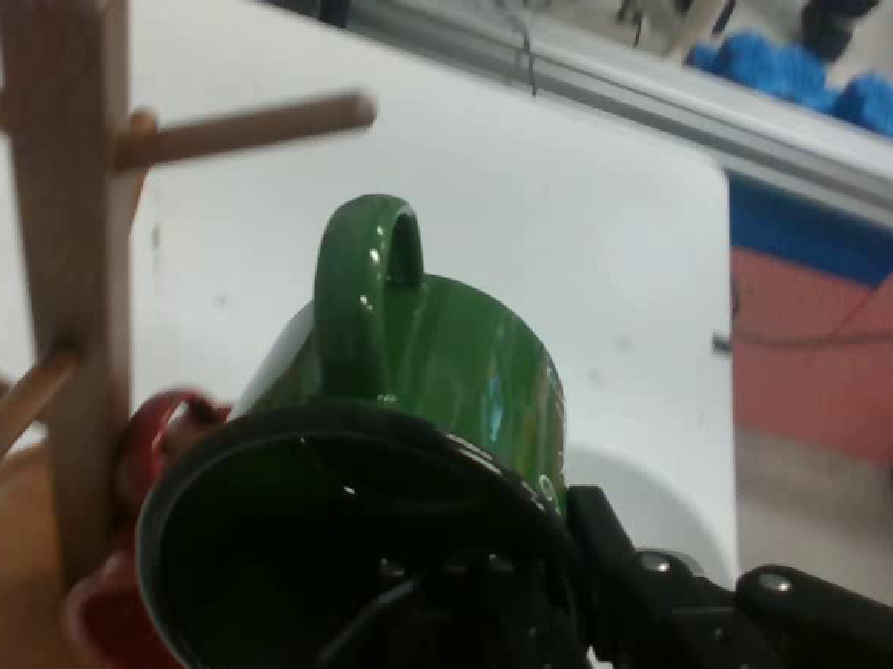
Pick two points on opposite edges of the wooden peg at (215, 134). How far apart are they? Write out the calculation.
Physical span ~ 6.1 cm
Edges: (116, 151), (374, 108)
Span in pixels = sqrt((374 - 116)**2 + (151 - 108)**2) = 262 px
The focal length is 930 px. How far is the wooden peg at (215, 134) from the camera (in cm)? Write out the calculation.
Distance = focal length * physical span / span in pixels = 930 * 6.1 / 262 = 21.7 cm
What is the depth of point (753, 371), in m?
1.358
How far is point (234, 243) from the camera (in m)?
0.591
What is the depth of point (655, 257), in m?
0.680
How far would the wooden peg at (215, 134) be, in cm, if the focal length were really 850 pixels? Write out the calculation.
Distance = focal length * physical span / span in pixels = 850 * 6.1 / 262 = 19.8 cm
